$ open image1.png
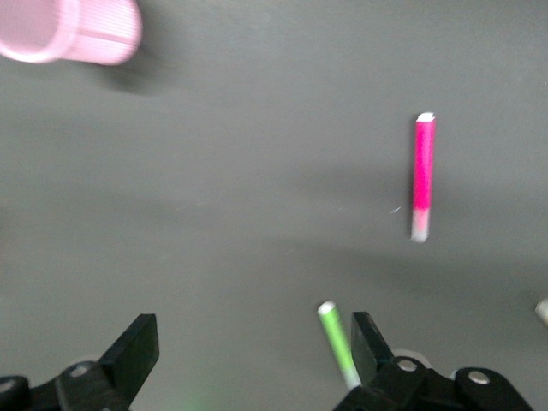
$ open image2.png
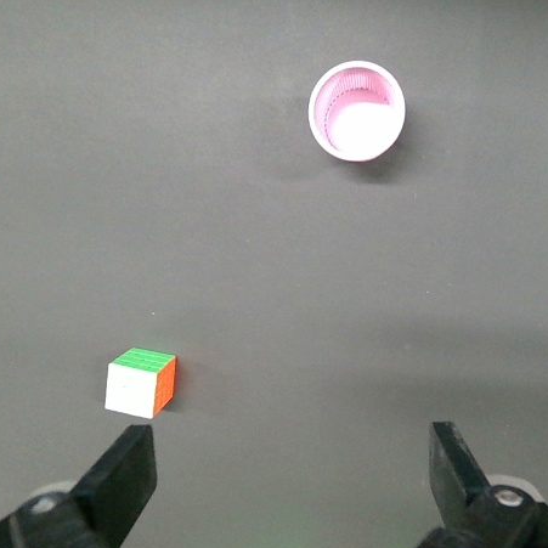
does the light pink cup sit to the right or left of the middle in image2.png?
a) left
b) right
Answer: b) right
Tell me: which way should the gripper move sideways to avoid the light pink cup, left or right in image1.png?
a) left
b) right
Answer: b) right
